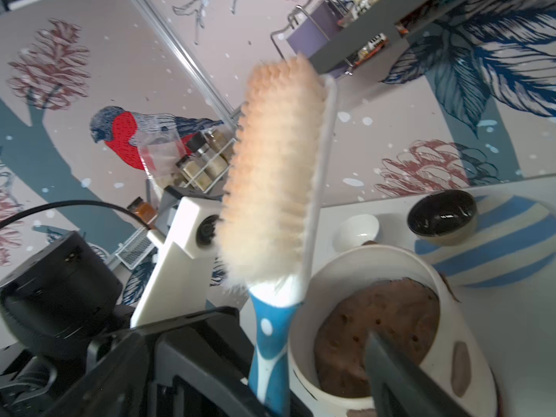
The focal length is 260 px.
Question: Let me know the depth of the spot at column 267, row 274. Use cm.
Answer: It's 9.8 centimeters away.

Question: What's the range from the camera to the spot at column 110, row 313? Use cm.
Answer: It's roughly 19.6 centimeters from the lens.

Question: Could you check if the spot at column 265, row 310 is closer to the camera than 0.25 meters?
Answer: yes

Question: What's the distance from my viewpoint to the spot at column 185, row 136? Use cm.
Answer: Approximately 78.4 centimeters.

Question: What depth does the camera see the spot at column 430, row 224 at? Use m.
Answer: It's roughly 0.552 meters from the lens.

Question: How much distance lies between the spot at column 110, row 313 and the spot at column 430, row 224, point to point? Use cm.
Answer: Straight line: 56.1 centimeters.

